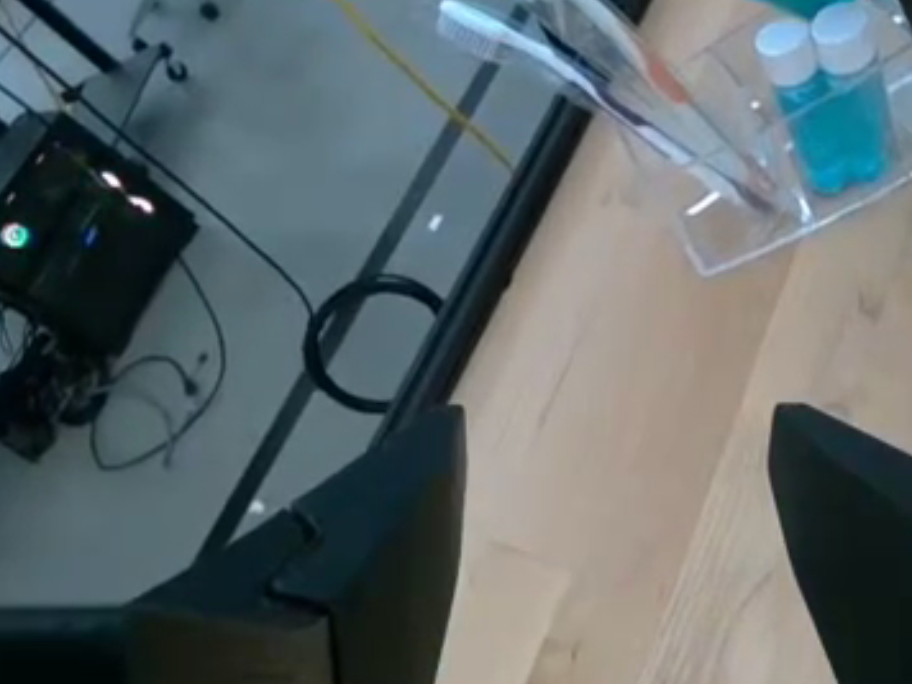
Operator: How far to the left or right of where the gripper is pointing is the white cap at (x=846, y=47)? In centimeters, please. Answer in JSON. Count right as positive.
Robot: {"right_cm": 11.6}
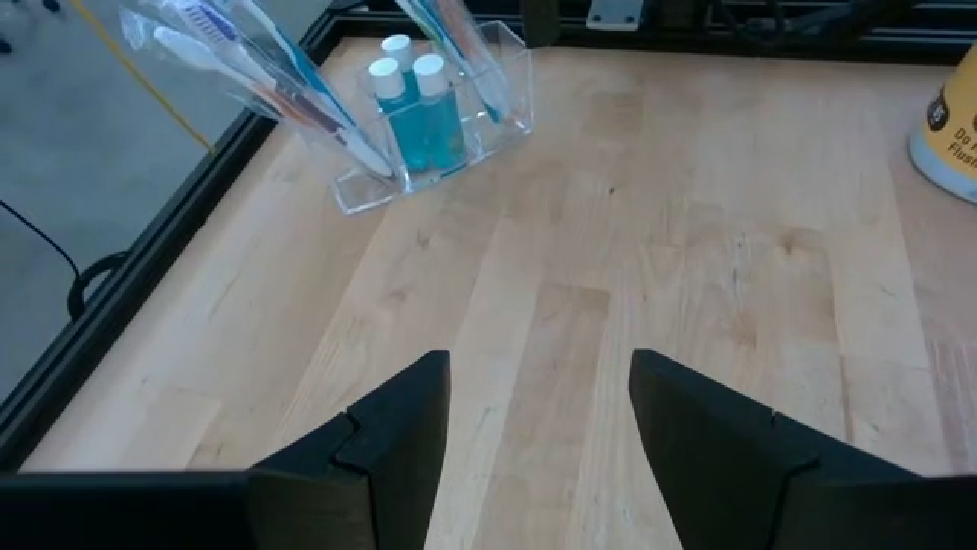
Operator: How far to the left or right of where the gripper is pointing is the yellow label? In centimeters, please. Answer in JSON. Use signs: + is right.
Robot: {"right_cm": 30.0}
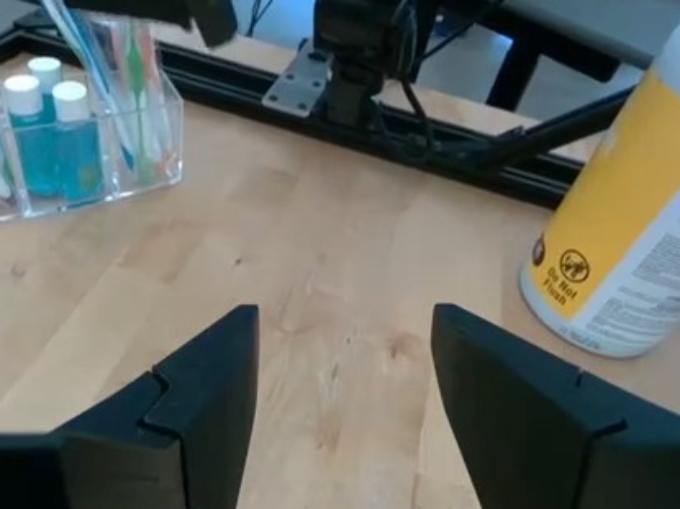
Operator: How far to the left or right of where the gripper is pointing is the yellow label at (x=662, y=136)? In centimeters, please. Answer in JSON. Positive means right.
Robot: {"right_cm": 19.5}
